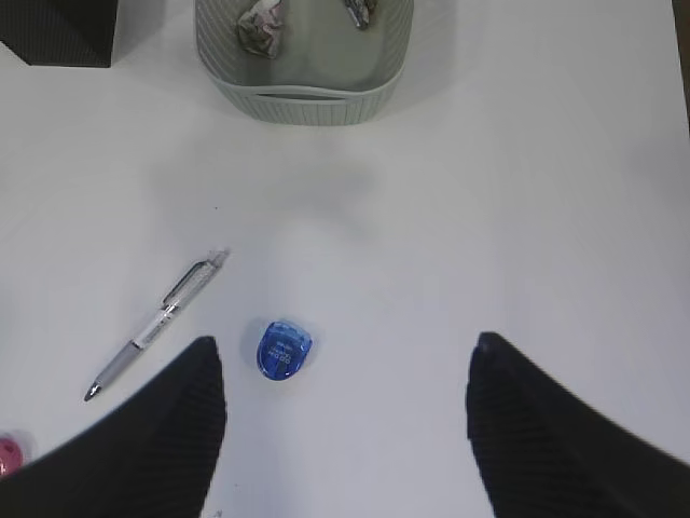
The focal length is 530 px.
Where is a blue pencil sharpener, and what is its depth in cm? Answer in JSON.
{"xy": [286, 342], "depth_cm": 40.1}
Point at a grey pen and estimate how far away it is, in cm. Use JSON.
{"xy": [202, 272], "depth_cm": 41.8}
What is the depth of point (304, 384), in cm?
41.1
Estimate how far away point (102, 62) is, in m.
0.449
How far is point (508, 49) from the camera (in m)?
0.461
